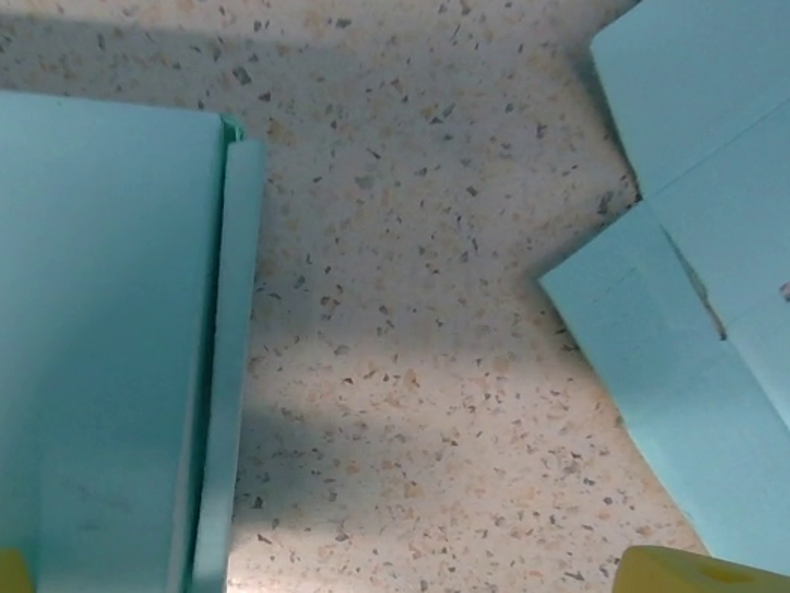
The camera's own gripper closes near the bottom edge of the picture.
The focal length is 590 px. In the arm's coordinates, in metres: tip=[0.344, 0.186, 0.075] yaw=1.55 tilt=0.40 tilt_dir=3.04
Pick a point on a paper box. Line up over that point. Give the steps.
Paper box: at (9, 368)
Where the gripper would land: (310, 476)
Error right in the image: about -0.052 m
Error up in the image: about 0.033 m
Image right, in the arm's axes = (cos(yaw), sin(yaw)) = (cos(1.55), sin(1.55)) = (0.021, 1.000)
Image up, in the arm's axes = (-sin(yaw), cos(yaw)) = (-1.000, 0.021)
Move = error right * image right + error up * image up = -0.052 * (0.021, 1.000) + 0.033 * (-1.000, 0.021) = (-0.034, -0.051) m
Target = tip + move = (0.344, 0.186) + (-0.034, -0.051) = (0.310, 0.135) m
Distance to move = sqrt((-0.034)^2 + (-0.051)^2) = 0.061 m
Lined up to begin with (within 0.02 m)? 0.061 >= 0.02, so no
